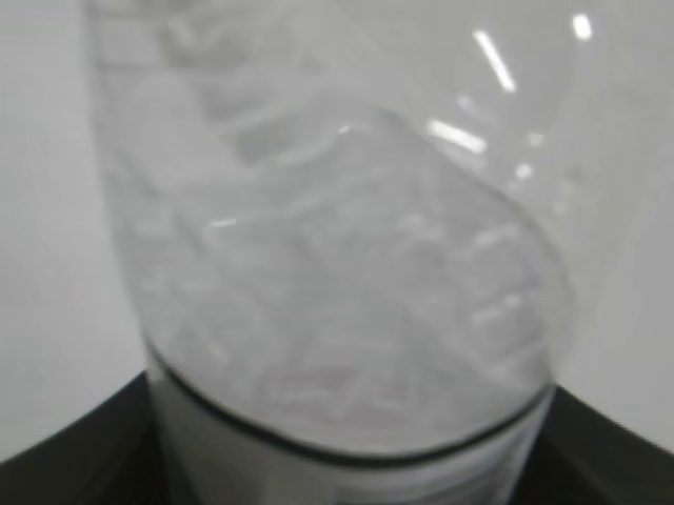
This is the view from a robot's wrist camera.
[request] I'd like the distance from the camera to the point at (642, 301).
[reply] ~33.6 centimeters
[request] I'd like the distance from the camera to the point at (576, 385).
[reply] ~34.9 centimeters
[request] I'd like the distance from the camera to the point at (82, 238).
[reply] ~43.4 centimeters
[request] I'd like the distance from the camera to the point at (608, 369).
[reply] ~34.1 centimeters
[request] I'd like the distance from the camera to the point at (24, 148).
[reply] ~43.5 centimeters
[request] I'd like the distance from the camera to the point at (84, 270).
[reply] ~42.3 centimeters
